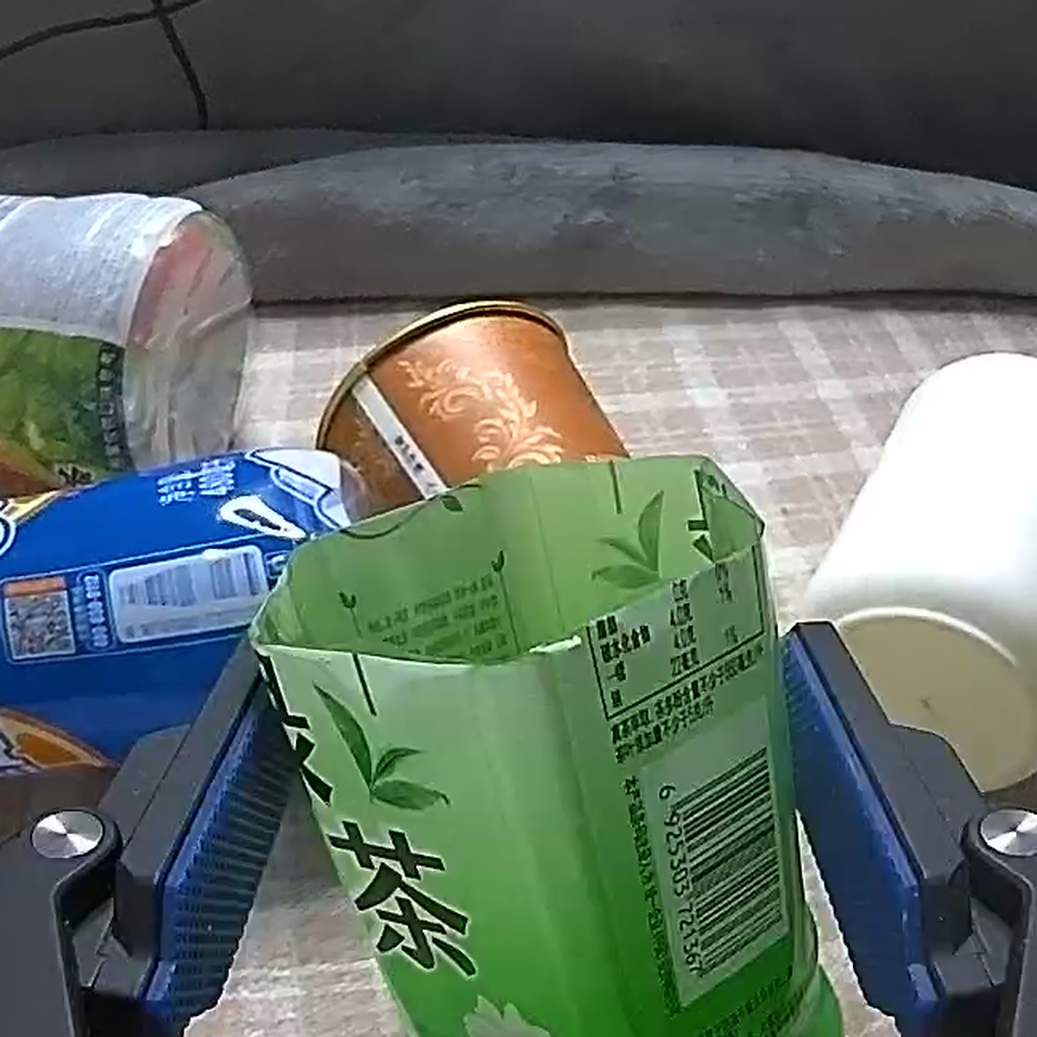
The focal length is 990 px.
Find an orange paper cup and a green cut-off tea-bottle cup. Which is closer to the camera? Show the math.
Orange paper cup: at (466, 404), depth ≈ 21.7 cm
Green cut-off tea-bottle cup: at (562, 860), depth ≈ 8.6 cm
Compare the depths: 8.6 < 21.7
Closer to the camera: green cut-off tea-bottle cup
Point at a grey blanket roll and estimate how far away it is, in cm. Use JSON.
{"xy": [722, 218], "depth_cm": 36.5}
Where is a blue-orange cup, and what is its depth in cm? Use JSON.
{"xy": [32, 604], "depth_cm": 16.2}
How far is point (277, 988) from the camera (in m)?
0.16
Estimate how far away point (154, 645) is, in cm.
16.6
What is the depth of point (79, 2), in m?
0.31
